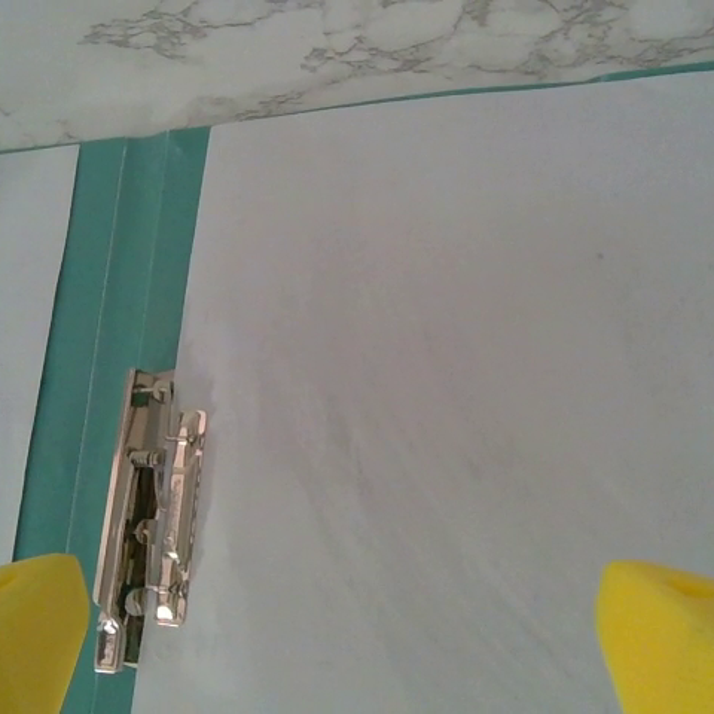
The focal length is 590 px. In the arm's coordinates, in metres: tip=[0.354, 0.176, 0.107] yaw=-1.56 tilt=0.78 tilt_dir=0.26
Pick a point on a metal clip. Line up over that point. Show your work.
Metal clip: pixel (145, 564)
Where the gripper would land: (414, 573)
Offset right in the image ~ -0.089 m
Offset up in the image ~ 0.002 m
Image right, in the arm's axes = (cos(yaw), sin(yaw)) = (cos(-1.56), sin(-1.56)) = (0.011, -1.000)
Image up, in the arm's axes = (-sin(yaw), cos(yaw)) = (1.000, 0.011)
Move = offset right * image right + offset up * image up = -0.089 * (0.011, -1.000) + 0.002 * (1.000, 0.011) = (0.001, 0.089) m
Target = tip + move = (0.354, 0.176) + (0.001, 0.089) = (0.355, 0.265) m
Distance to move = sqrt(0.001**2 + 0.089**2) = 0.089 m
Already lined up (within 0.02 m)? 0.089 >= 0.02, so no
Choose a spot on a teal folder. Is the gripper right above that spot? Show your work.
Teal folder: pixel (118, 311)
Where the gripper would land: (414, 573)
Offset right in the image ~ -0.110 m
Offset up in the image ~ 0.095 m
Image right, in the arm's axes = (cos(yaw), sin(yaw)) = (cos(-1.56), sin(-1.56)) = (0.011, -1.000)
Image up, in the arm's axes = (-sin(yaw), cos(yaw)) = (1.000, 0.011)
Move = offset right * image right + offset up * image up = -0.110 * (0.011, -1.000) + 0.095 * (1.000, 0.011) = (0.094, 0.111) m
Target = tip + move = (0.354, 0.176) + (0.094, 0.111) = (0.448, 0.287) m
Distance to move = sqrt(0.094**2 + 0.111**2) = 0.145 m
Lined up (within 0.02 m)? 0.145 >= 0.02, so no
